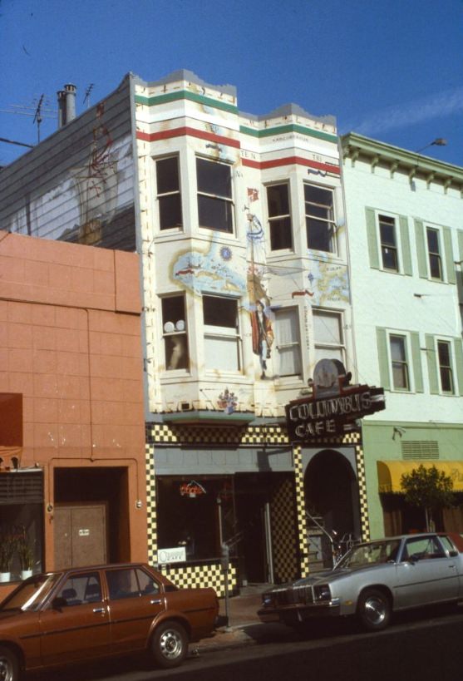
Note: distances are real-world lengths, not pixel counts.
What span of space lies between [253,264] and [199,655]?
10.4 meters

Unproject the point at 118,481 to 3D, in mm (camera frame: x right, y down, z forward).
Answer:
(-2362, 2935, 19109)

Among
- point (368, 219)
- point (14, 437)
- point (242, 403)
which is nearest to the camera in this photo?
point (14, 437)

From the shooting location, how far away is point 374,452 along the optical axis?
2350cm

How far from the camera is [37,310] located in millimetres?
18297

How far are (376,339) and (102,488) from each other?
8922 mm

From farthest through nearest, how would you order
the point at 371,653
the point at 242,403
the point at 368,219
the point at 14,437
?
1. the point at 368,219
2. the point at 242,403
3. the point at 14,437
4. the point at 371,653

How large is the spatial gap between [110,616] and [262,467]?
915 cm

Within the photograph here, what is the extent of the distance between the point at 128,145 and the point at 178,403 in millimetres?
6053

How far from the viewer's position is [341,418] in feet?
65.3

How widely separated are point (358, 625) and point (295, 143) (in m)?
12.4

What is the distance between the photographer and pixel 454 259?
2719 centimetres

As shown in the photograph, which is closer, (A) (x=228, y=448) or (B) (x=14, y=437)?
(B) (x=14, y=437)

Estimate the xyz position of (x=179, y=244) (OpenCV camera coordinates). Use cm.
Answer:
(-115, -215, 2038)

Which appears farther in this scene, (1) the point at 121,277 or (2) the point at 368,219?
(2) the point at 368,219

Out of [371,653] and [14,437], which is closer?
[371,653]

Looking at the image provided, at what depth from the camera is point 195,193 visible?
20.6 metres

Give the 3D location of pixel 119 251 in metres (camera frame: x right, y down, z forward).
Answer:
(-2.43, -1.92, 19.78)

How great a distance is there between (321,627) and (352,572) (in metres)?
1.43

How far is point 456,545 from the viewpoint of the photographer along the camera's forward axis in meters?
16.3

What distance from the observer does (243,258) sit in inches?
845

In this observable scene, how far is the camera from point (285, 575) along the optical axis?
21688mm

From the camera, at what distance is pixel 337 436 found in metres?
22.3
